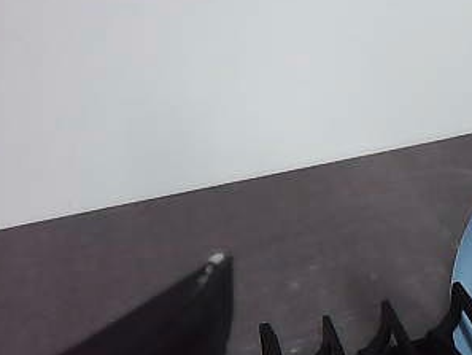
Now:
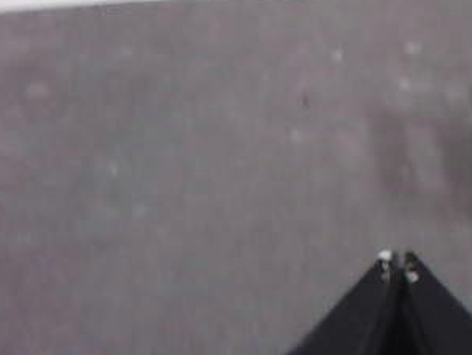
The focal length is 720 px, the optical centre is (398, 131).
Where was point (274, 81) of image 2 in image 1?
hidden
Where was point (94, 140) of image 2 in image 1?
out of view
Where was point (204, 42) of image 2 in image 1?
[23, 296]
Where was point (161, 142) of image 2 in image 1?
out of view
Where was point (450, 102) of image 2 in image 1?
out of view
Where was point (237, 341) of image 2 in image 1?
out of view
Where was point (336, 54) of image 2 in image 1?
hidden
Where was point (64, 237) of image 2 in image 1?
out of view
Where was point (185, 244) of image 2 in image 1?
out of view
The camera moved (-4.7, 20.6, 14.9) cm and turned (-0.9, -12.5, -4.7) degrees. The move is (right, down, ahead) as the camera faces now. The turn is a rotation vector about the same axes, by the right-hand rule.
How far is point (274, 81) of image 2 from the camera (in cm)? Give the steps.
Same point in image 1: hidden, so can't triangulate
Depth by eye ≈ 55.9 cm
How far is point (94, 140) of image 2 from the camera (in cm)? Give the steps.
Same point in image 1: out of view, so can't triangulate
Depth by eye ≈ 48.9 cm
